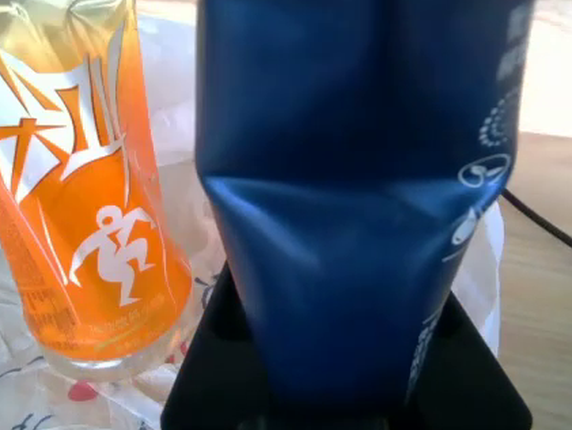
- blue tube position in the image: [364, 181]
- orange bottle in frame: yes
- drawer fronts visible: no
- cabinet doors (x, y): not in the image
